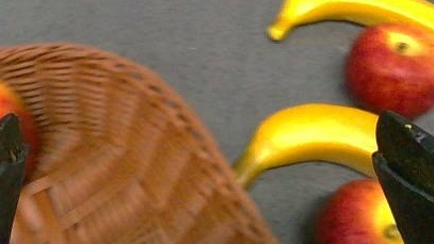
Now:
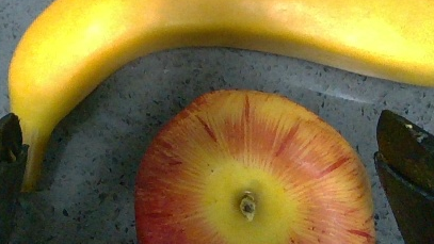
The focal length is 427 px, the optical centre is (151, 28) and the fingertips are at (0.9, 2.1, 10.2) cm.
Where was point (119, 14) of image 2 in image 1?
[338, 129]
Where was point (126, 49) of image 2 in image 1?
[329, 150]
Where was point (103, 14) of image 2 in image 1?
[328, 124]
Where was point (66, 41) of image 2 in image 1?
[301, 126]
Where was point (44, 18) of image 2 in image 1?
[291, 110]
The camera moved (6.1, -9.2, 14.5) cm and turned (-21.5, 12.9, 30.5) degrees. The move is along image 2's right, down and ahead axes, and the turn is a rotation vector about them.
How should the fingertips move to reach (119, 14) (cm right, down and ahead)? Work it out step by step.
In image 1: (338, 129)
Lens distortion: small
With the camera's turn undone = (338, 129) rotated by (21.5, -12.9, -30.5) degrees = (220, -107)
Shift in y = -107 - 14 = -121 px
Pixels from centre = -107 - 28 = -135 px
Depth = (focal length * move down - pixels from centre * move ahead) / shift = (427 * (-9.2) - (-135) * 14.5) / (-121) = (-3928.4 - (-1957.5)) / (-121) = -1970.9 / (-121) = 16.3 cm
Right of the camera = (x - centre x) * depth / focal length = (119 - 151) * 16.3 / 427 = -1.2 cm
Down from the camera = (y - centre y) * depth / focal length = (14 - 28) * 16.3 / 427 = -0.5 cm
From the fingertips = (right, down, depth) - fingertips = (-1.2, -0.5, 16.3) - (0.9, 2.1, 10.2) = (-2.1, -2.6, 6.1) cm
Is that point where the fingertips would close? no
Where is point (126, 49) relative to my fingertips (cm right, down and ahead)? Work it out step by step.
In image 1: (329, 150)
Lens distortion: small
With the camera's turn undone = (329, 150) rotated by (21.5, -12.9, -30.5) degrees = (221, -85)
Shift in y = -85 - 49 = -134 px
Pixels from centre = -85 - 28 = -113 px
Depth = (focal length * move down - pixels from centre * move ahead) / shift = (427 * (-9.2) - (-113) * 14.5) / (-134) = (-3928.4 - (-1638.5)) / (-134) = -2289.9 / (-134) = 17.1 cm
Right of the camera = (x - centre x) * depth / focal length = (126 - 151) * 17.1 / 427 = -1.0 cm
Down from the camera = (y - centre y) * depth / focal length = (49 - 28) * 17.1 / 427 = 0.8 cm
From the fingertips = (right, down, depth) - fingertips = (-1.0, 0.8, 17.1) - (0.9, 2.1, 10.2) = (-1.9, -1.3, 6.9) cm
Is that point where the fingertips would close? no
